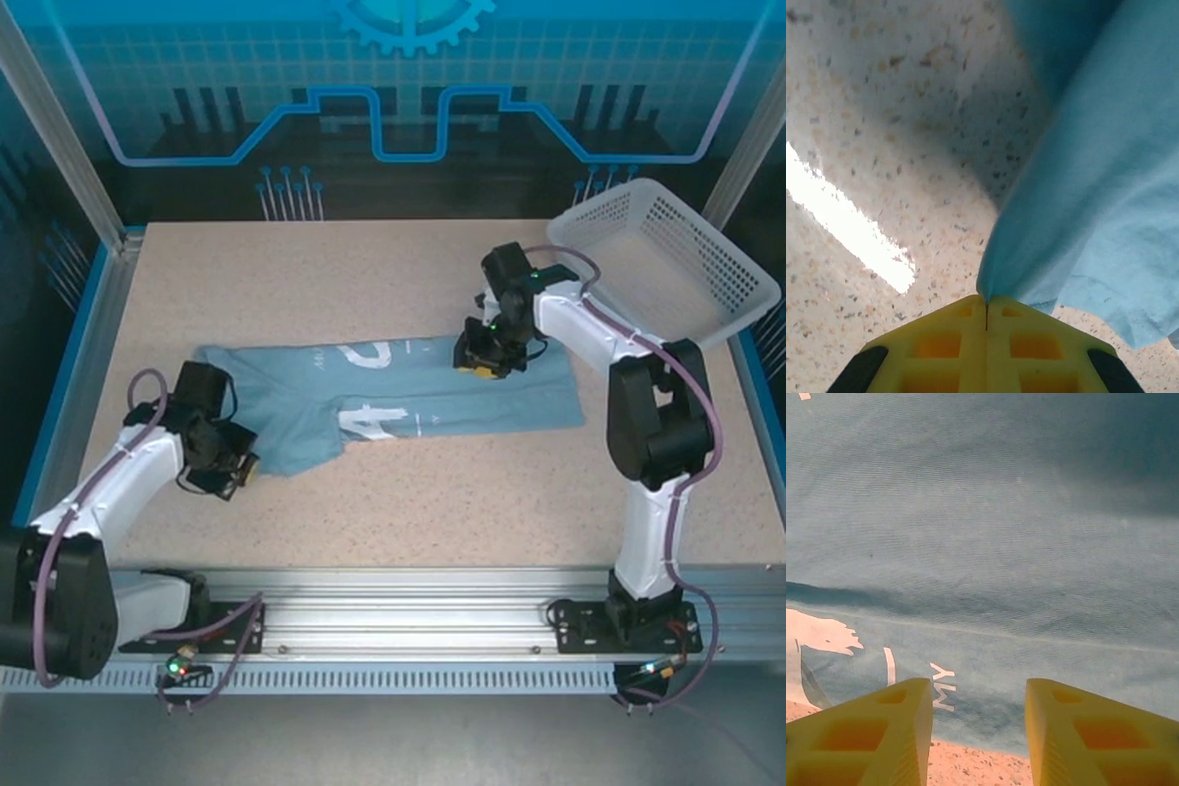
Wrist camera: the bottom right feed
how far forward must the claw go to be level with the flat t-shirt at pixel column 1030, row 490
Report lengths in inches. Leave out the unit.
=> 2.6
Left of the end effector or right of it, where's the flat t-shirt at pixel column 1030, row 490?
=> right
